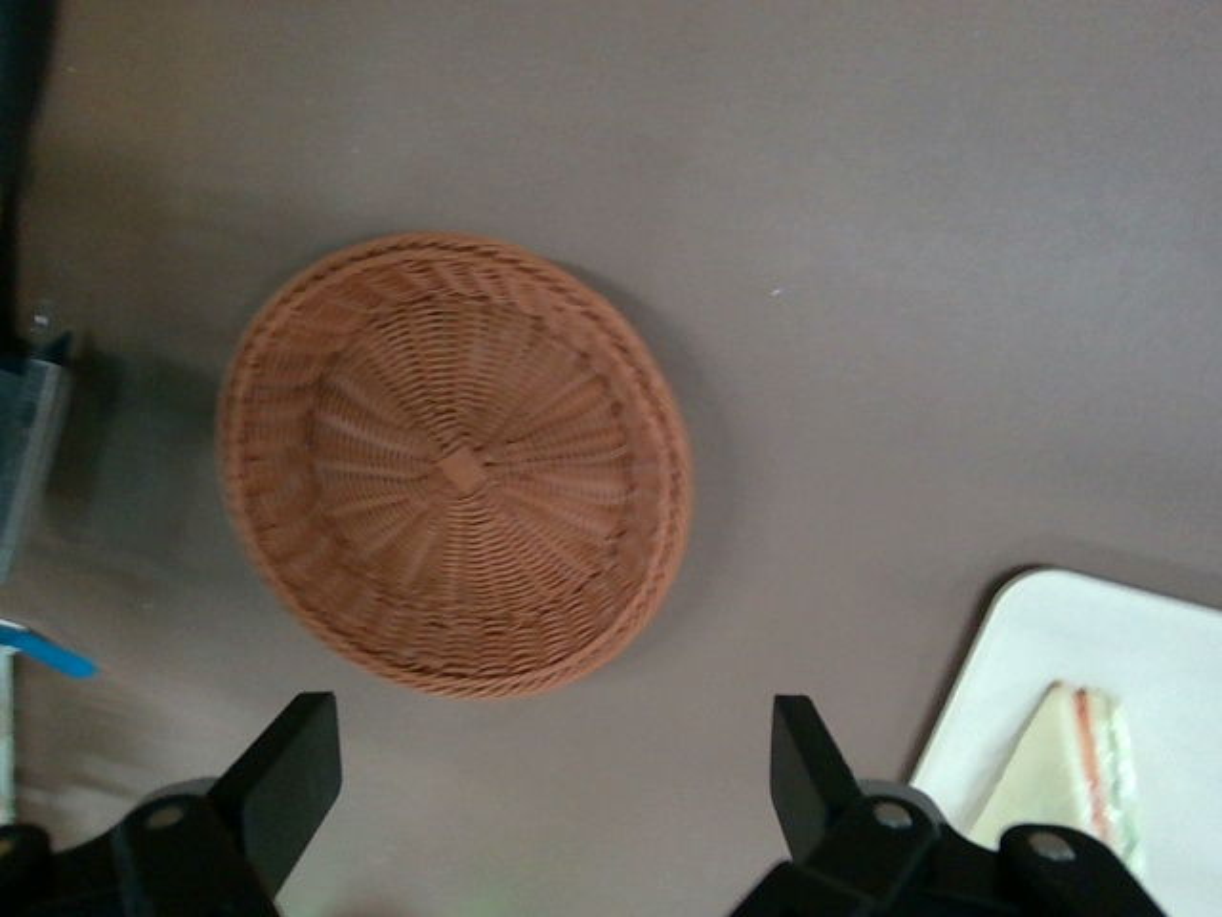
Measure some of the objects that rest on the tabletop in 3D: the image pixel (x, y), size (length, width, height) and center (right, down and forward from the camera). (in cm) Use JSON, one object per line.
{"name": "brown wicker basket", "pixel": [451, 459], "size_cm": [28.2, 28.1, 6.1], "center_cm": [-9.5, 0.9, 46.7]}

